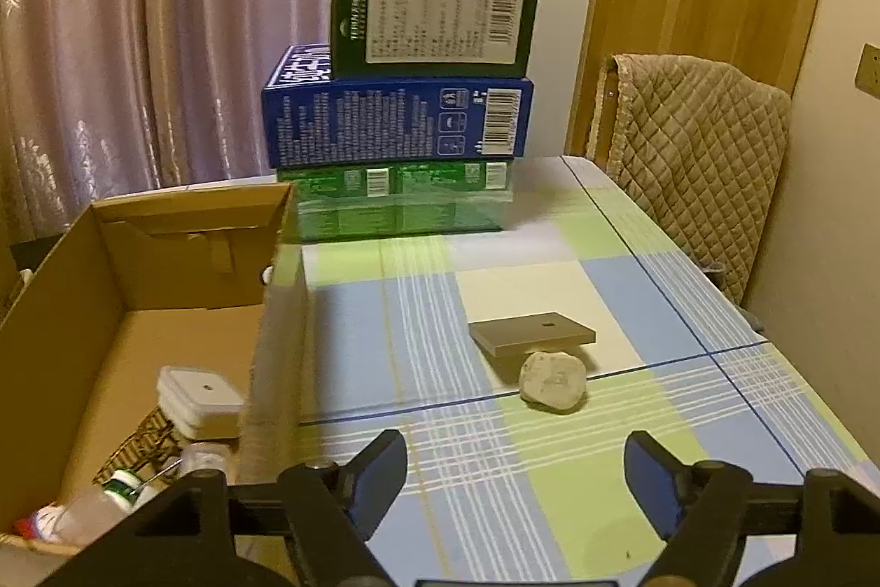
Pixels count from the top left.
Edge to edge, the pale rounded stone spans 2.1 inches.
The image puts the cardboard box seen at <154, 281> at a depth of 16.4 inches.
